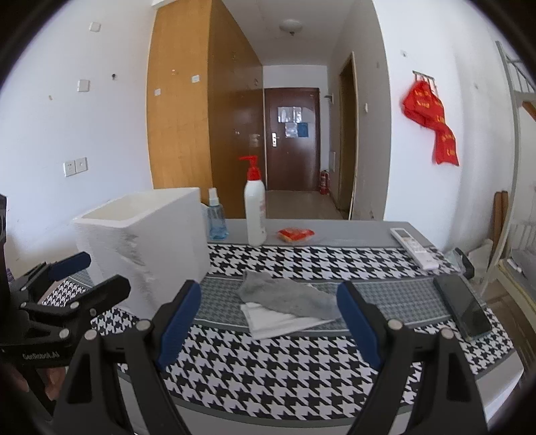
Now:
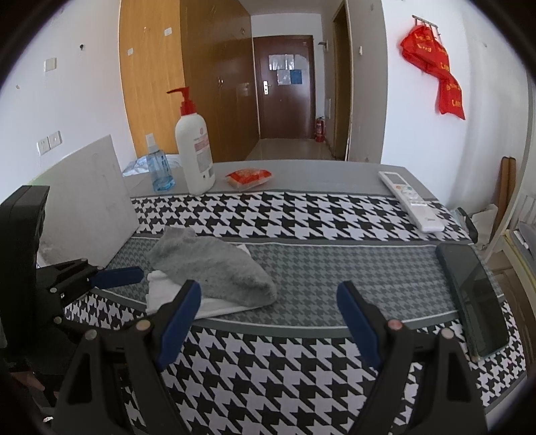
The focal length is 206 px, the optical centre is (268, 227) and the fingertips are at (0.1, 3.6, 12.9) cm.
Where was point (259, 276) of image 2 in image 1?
[333, 302]
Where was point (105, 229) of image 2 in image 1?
[191, 268]
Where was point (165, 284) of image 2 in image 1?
[262, 311]
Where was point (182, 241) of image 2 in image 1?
[264, 281]
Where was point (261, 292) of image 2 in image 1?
[334, 312]
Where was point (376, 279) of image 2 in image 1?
[397, 300]
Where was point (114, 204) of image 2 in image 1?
[199, 248]
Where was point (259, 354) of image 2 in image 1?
[340, 346]
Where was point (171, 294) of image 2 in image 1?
[269, 318]
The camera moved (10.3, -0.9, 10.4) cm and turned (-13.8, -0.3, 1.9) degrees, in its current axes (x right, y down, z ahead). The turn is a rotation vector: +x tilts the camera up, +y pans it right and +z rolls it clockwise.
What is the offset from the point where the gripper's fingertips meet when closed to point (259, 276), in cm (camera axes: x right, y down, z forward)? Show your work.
In image 1: (333, 302)
Lens distortion: too large to triangulate
Depth by eye ≈ 17.2 cm
Right of the camera = (x − centre x) × depth / focal length = (259 − 268) × 17.2 / 206 = -0.8 cm
Down from the camera = (y − centre y) × depth / focal length = (276 − 227) × 17.2 / 206 = 4.1 cm
From the fingertips = (right, down, depth) − fingertips = (-0.8, 4.1, 17.2) − (0.1, 3.6, 12.9) = (-0.9, 0.5, 4.3) cm
Would closing now pinch that exact spot? no
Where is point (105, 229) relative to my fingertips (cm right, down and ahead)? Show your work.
In image 1: (191, 268)
Lens distortion: too large to triangulate
Depth by eye ≈ 21.9 cm
Right of the camera ≈ -22.7 cm
Down from the camera ≈ 0.3 cm
From the fingertips = (right, down, depth) − fingertips = (-22.7, 0.3, 21.9) − (0.1, 3.6, 12.9) = (-22.8, -3.3, 9.0) cm
Would closing now pinch that exact spot? no
